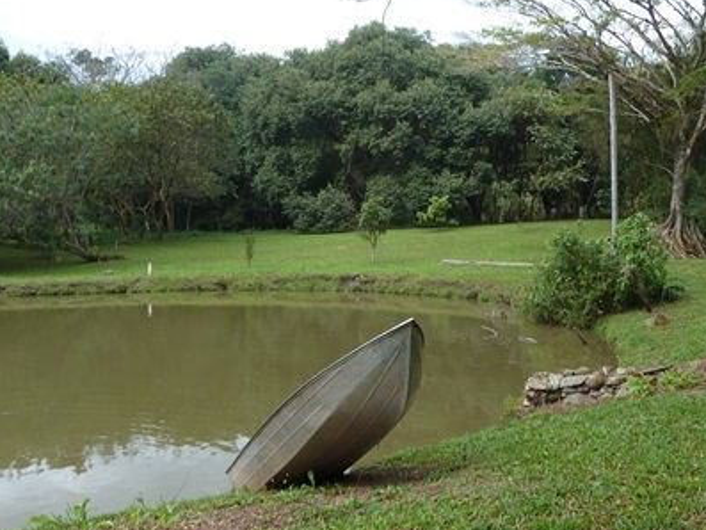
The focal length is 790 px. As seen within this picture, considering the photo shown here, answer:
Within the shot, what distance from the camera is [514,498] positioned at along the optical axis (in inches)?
176

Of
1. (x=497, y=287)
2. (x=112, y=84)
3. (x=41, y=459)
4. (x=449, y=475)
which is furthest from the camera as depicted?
(x=112, y=84)

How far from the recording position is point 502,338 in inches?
547

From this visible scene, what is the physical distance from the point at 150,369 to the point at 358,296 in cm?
821

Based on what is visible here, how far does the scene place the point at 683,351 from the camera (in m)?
9.75

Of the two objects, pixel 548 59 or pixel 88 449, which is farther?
pixel 548 59

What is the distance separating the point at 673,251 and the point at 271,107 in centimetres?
1993

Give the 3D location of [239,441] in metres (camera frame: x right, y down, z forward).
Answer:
(-1.17, 1.83, 8.42)

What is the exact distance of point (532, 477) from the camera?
5.00m

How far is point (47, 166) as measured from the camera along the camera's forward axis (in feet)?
82.5

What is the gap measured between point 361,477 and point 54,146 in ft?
73.4

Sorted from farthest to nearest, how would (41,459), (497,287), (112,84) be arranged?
(112,84) > (497,287) > (41,459)

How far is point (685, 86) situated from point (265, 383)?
13.0 meters

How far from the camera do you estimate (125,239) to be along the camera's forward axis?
33.6 meters

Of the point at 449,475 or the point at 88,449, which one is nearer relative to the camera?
the point at 449,475

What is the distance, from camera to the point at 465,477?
5.38 m

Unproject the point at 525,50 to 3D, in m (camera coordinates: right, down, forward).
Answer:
(4.64, -5.77, 20.80)

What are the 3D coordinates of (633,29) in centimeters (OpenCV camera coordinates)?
(720, -605, 1959)

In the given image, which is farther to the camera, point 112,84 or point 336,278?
point 112,84

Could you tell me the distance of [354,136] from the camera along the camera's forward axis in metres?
33.1

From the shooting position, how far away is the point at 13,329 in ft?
54.1

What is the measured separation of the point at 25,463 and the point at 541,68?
18.4 meters

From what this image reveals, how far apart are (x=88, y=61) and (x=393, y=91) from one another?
21.6 metres
